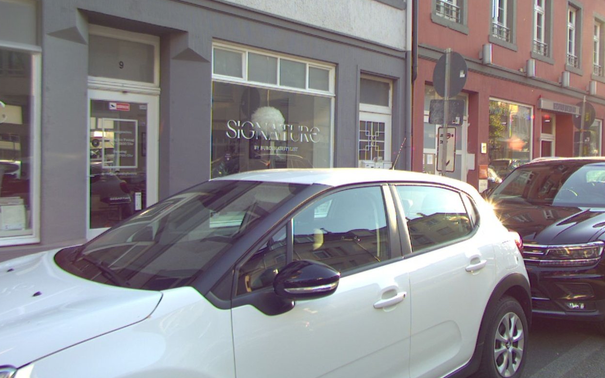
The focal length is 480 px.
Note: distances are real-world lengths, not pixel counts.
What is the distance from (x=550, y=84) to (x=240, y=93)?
8.85 m

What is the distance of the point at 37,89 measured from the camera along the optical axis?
5.30m

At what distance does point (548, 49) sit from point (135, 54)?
11835 millimetres

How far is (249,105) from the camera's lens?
1073cm

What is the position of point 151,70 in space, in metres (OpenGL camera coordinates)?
(-2.04, 1.55, -6.58)

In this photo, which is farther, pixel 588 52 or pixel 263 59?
pixel 588 52

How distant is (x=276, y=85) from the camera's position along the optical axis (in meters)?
7.33

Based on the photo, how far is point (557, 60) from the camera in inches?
537

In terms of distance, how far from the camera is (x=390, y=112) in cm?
917

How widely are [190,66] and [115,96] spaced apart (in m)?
1.03

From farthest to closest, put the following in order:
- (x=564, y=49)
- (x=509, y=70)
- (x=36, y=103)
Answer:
(x=564, y=49) > (x=509, y=70) > (x=36, y=103)

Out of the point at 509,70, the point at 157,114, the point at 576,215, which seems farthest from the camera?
the point at 509,70

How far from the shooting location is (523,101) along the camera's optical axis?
1246 cm

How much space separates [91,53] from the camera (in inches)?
240

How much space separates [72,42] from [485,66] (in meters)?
8.93

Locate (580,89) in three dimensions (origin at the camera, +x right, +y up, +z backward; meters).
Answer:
(8.81, 3.02, -14.62)

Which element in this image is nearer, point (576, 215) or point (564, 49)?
point (576, 215)

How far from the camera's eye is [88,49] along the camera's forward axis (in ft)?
19.9

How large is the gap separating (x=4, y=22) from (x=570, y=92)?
14621mm

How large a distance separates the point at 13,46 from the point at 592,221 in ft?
19.5

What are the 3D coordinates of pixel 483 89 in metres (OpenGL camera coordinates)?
(4.28, 2.27, -11.05)

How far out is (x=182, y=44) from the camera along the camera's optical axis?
20.7 feet
